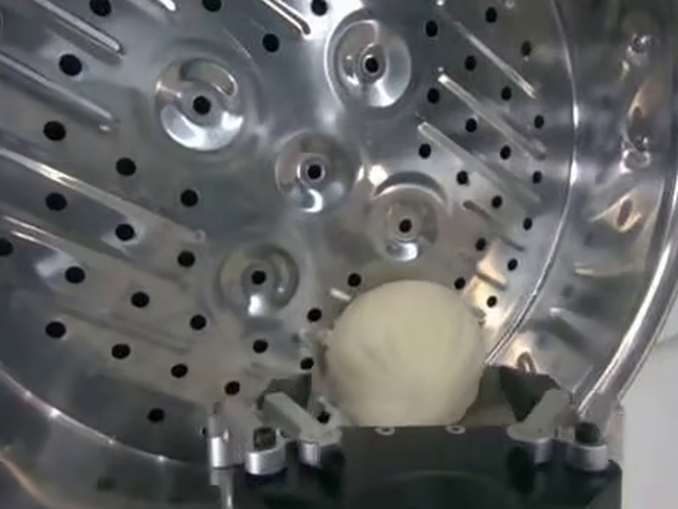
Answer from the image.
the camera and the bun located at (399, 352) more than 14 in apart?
No
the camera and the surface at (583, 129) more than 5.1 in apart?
Yes
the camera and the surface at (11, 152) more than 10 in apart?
No
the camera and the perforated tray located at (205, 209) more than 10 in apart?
No
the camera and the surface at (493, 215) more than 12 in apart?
No
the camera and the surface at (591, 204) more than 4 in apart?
Yes
